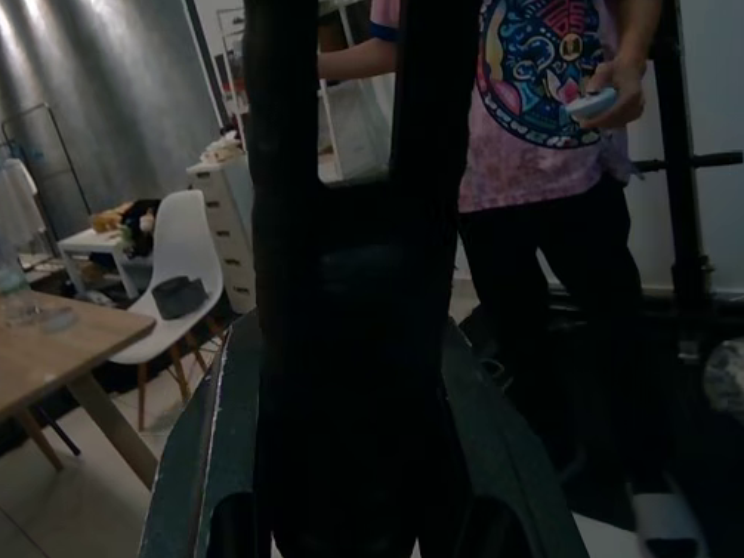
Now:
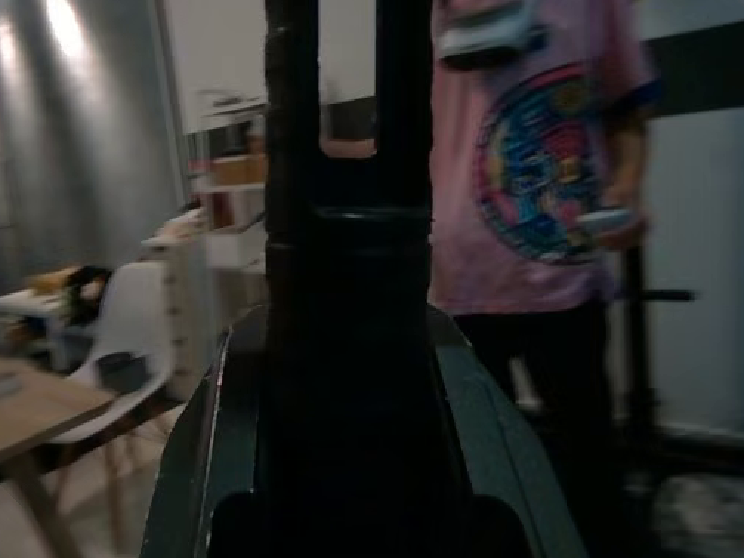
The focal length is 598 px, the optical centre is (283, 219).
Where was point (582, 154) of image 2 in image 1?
[585, 27]
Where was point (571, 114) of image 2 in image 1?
out of view
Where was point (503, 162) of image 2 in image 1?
[503, 47]
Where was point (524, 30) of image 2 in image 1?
out of view
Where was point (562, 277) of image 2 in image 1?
[572, 160]
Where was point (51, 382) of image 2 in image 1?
[103, 313]
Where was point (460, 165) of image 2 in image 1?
hidden
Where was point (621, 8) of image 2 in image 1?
out of view
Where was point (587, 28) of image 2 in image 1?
out of view
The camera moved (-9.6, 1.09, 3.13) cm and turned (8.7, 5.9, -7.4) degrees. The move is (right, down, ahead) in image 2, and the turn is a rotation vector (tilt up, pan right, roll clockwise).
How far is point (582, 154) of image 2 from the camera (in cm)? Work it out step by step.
Match in image 1: (585, 27)
Lens distortion: small
Without the rotation = (585, 27) rotated by (-8.7, -5.9, 7.4) degrees = (518, 162)
Shift in x = 518 - 582 = -64 px
Pixels from centre = 518 - 283 = 235 px
Depth = (focal length · move right - pixels from centre · move ahead) / shift = (598 · (-9.6) - 235 · 3.13) / (-64) = (-5740.8 - 735.55) / (-64) = -6476.35 / (-64) = 101.2 cm
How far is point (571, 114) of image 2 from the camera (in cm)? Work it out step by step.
Match in image 1: out of view, so can't triangulate
Estimated depth ≈ 102.9 cm
